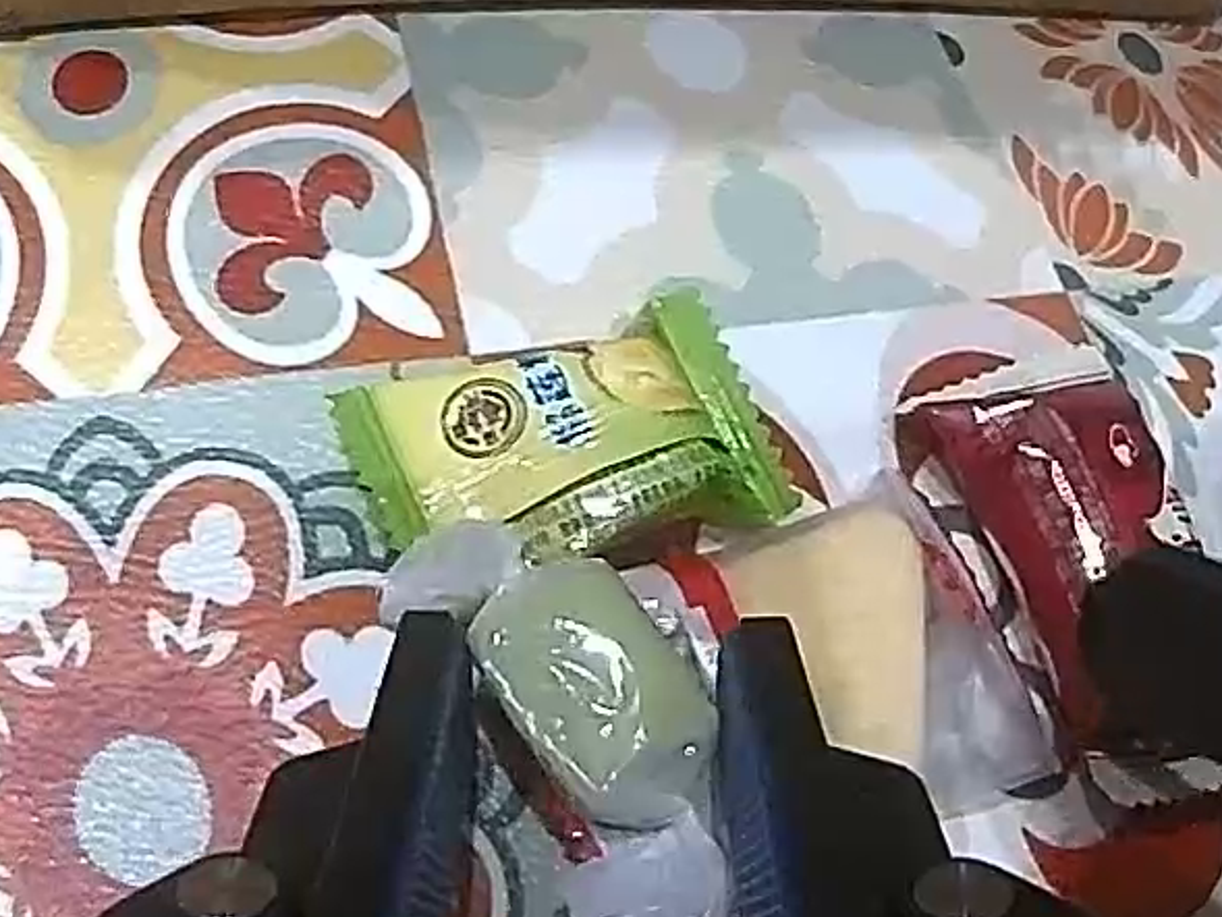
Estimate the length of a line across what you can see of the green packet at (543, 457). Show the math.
Actual span ~ 4.4 cm
Edges: (375, 506), (752, 398)
Span in pixels = sqrt((752 - 375)**2 + (506 - 398)**2) = 392 px
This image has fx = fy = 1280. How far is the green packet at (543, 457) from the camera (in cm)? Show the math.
Distance from the camera = focal length * actual span / span in pixels = 1280 * 4.4 / 392 = 14.4 cm
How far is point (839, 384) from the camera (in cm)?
16.5
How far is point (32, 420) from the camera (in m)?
0.138
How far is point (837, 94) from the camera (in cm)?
19.3
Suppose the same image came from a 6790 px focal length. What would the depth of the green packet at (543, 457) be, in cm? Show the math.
Distance from the camera = focal length * actual span / span in pixels = 6790 * 4.4 / 392 = 76.2 cm
